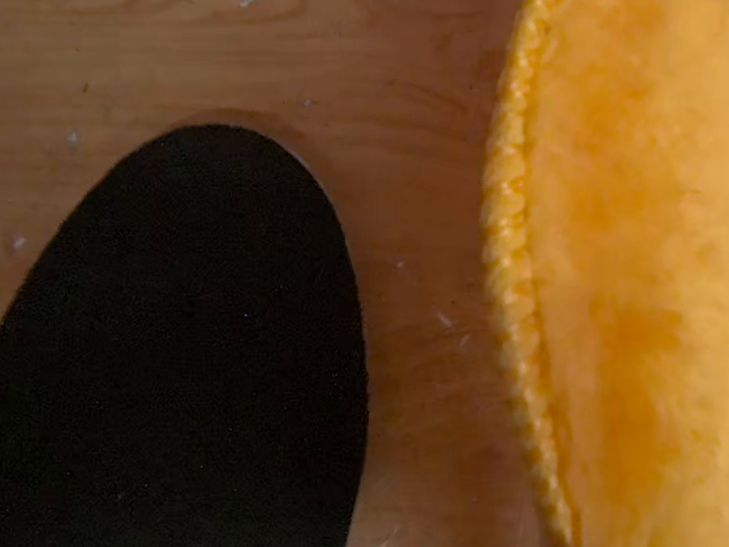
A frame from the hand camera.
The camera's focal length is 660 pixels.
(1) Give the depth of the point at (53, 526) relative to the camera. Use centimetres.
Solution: Close to 15.8 cm.
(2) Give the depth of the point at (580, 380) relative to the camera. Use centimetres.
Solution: Close to 8.7 cm.
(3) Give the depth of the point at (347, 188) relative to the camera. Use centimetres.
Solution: Close to 18.0 cm.
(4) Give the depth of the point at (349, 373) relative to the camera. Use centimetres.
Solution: Close to 16.7 cm.
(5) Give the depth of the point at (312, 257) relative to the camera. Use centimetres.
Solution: Close to 16.9 cm.
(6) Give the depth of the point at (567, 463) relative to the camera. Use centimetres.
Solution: Close to 8.4 cm.
